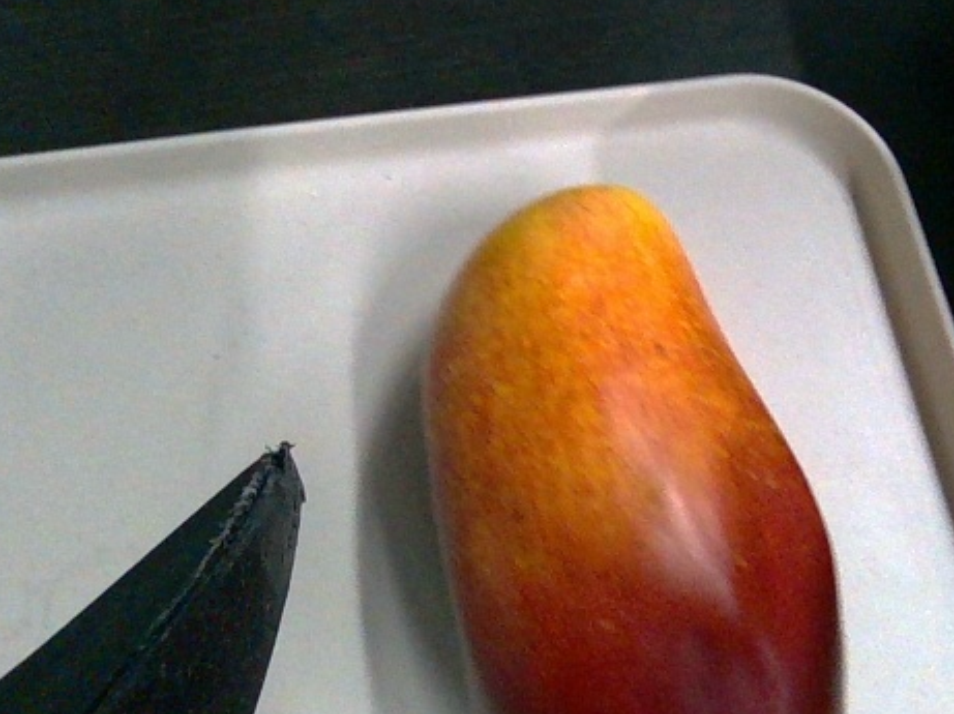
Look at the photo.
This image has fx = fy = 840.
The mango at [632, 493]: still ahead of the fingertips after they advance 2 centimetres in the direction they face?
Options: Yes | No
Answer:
No
